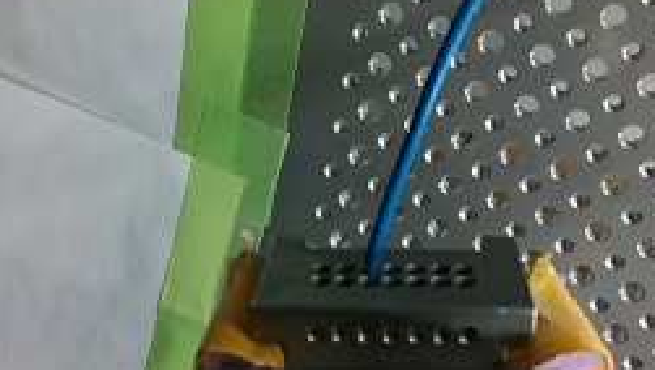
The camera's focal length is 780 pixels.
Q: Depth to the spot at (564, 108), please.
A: 29.0 centimeters
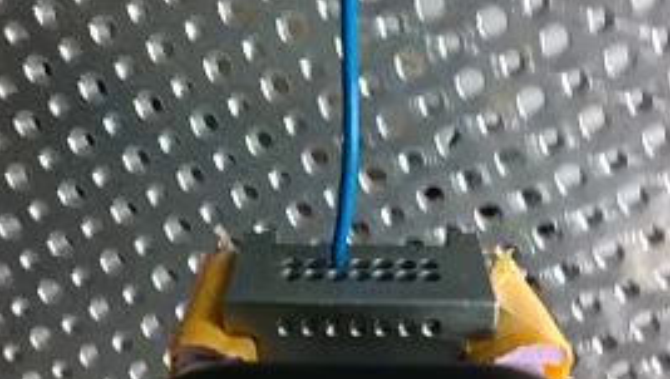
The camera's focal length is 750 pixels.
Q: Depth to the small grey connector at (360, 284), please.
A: 11.6 centimeters
